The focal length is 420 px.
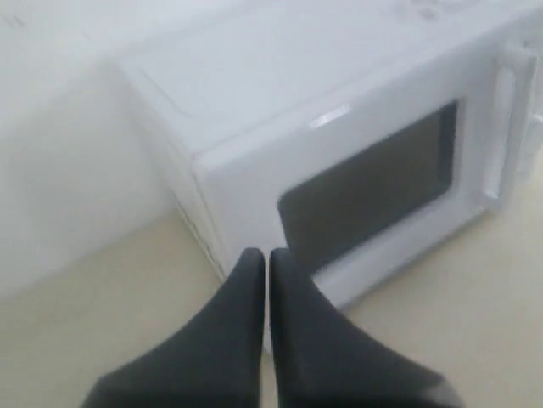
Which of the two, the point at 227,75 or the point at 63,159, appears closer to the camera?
the point at 227,75

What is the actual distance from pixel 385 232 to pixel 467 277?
0.410ft

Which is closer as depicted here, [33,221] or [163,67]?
[163,67]

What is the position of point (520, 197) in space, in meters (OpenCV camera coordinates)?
(0.346, 0.017, 0.583)

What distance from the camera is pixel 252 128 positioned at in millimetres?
338

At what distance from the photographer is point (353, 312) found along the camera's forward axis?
0.495 meters

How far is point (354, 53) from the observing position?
1.301 feet

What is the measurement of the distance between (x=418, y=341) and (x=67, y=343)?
430mm

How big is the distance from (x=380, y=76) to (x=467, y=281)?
0.287m

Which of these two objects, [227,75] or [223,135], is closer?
[223,135]

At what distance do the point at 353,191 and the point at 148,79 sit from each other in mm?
248

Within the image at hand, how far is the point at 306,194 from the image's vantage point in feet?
1.192

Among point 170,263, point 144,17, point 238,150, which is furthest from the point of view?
point 170,263

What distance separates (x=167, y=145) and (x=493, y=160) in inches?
13.31

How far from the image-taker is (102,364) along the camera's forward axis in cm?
50.8

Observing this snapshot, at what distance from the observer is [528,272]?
0.491m

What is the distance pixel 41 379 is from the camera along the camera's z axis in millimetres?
508

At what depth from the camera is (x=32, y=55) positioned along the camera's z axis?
18.57 inches

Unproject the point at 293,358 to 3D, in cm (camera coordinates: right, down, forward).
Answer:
(0.4, 2.6, 6.2)

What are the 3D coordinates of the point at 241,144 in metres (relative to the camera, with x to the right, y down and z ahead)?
(-0.022, -0.032, 0.323)

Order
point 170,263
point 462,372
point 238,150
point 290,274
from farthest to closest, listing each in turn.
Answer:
point 170,263
point 462,372
point 238,150
point 290,274

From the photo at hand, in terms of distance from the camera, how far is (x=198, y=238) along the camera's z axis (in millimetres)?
559

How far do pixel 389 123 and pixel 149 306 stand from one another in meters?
0.395
